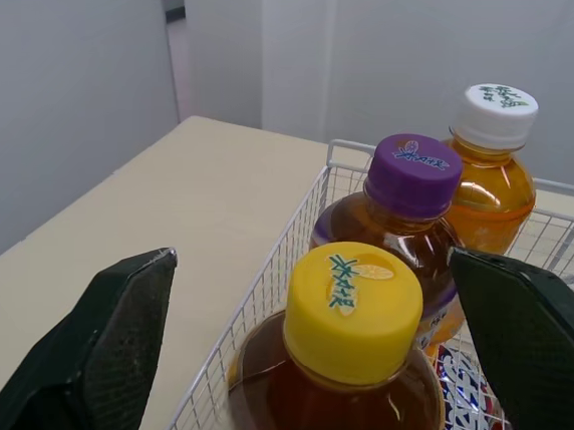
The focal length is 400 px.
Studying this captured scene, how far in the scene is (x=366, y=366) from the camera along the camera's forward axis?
0.268 feet

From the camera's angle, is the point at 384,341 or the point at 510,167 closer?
the point at 384,341

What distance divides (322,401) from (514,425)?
3.9cm

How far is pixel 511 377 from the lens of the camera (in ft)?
0.252

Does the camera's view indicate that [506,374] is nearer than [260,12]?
Yes

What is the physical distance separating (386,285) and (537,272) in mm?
29

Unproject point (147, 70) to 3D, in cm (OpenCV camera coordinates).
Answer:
(-29.7, -30.7, 83.2)

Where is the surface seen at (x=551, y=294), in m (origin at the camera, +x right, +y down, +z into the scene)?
(0.047, 0.014, 0.070)

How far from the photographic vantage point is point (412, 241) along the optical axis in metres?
0.143

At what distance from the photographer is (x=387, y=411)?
93 millimetres

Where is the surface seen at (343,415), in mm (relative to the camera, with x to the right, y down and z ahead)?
(13, 47, 91)

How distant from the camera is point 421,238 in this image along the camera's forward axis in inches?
5.65

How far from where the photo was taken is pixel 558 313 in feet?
0.214

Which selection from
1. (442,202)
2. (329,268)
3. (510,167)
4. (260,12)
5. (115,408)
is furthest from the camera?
(260,12)

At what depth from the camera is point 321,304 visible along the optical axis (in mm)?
82

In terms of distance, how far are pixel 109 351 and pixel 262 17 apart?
76.3 cm

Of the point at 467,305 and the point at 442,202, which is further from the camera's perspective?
the point at 442,202

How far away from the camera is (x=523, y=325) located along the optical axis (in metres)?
0.073

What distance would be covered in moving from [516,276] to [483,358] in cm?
2.3

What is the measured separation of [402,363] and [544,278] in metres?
0.035

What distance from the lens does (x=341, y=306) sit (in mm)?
82

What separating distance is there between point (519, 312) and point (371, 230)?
7.4cm

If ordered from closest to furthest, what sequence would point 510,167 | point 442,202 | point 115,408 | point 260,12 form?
point 115,408 < point 442,202 < point 510,167 < point 260,12
